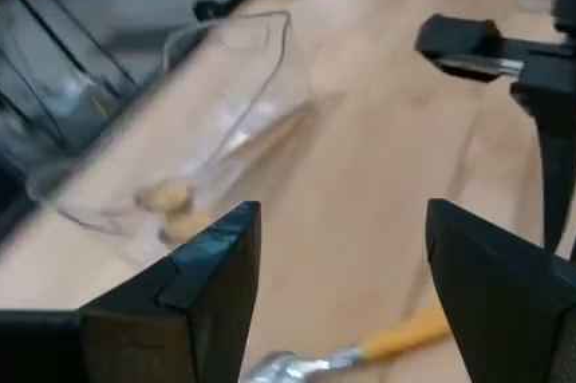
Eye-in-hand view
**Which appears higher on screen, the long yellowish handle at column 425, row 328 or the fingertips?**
the fingertips

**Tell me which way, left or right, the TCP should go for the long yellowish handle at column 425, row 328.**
right

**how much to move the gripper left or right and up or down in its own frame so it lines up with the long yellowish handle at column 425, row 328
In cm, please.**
right by 6.7 centimetres, then down by 13.6 centimetres

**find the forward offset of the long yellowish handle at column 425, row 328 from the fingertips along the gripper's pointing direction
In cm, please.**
11.1 centimetres

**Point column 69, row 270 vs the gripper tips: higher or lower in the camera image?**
lower

